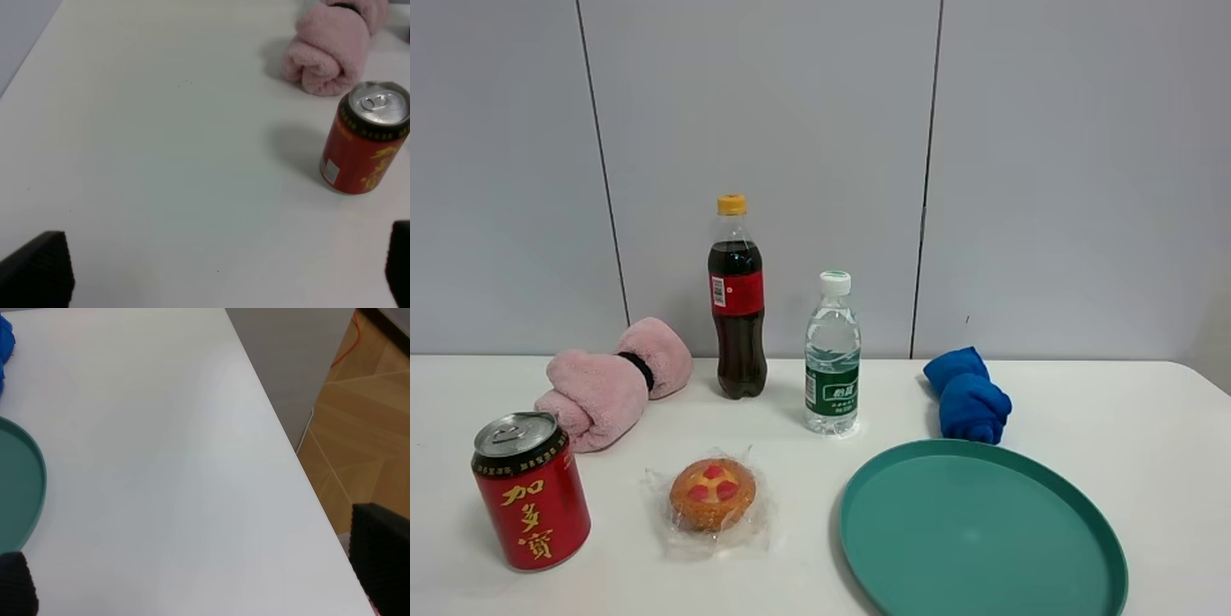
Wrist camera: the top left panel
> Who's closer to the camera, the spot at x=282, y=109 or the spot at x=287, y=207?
The spot at x=287, y=207.
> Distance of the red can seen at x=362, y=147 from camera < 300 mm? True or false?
False.
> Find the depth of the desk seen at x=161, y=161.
Around 451 mm.
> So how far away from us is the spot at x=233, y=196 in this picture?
Around 420 mm.
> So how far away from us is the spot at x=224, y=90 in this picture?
Around 522 mm.
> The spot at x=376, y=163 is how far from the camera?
Around 367 mm.
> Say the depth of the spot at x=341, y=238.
Around 388 mm.
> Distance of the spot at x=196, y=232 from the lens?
Around 395 mm.
